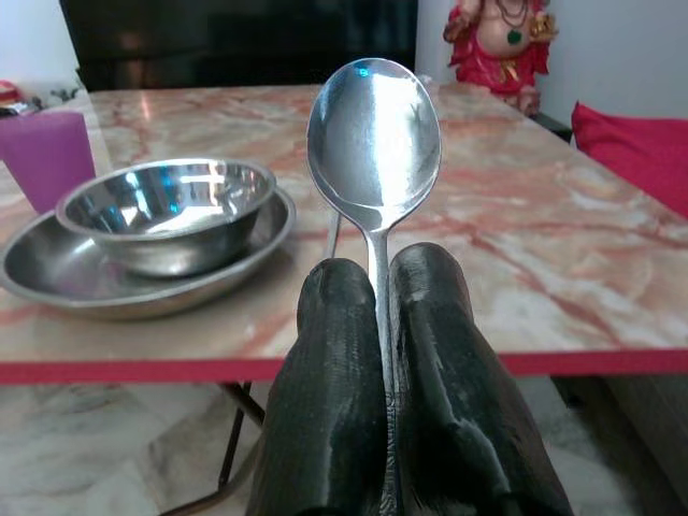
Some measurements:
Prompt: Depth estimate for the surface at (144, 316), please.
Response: ~25.2 centimeters

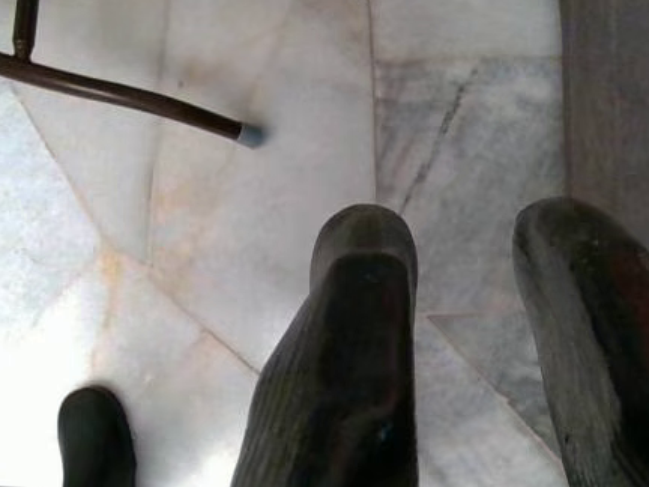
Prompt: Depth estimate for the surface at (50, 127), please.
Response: ~71.6 centimeters

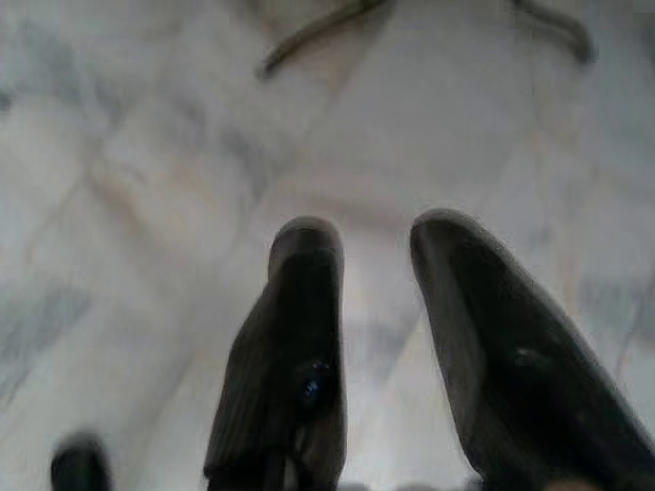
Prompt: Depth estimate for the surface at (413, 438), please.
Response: ~62.9 centimeters

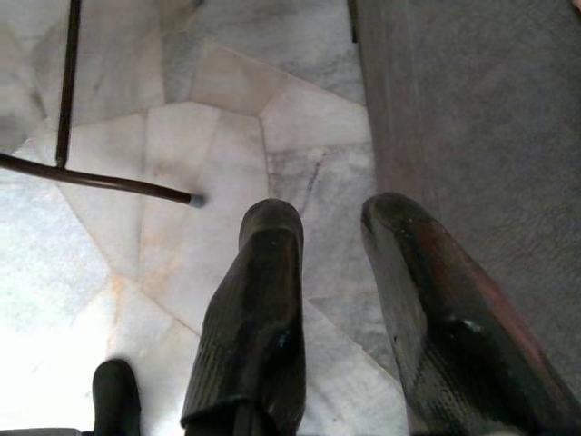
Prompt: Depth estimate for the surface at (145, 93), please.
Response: ~76.0 centimeters

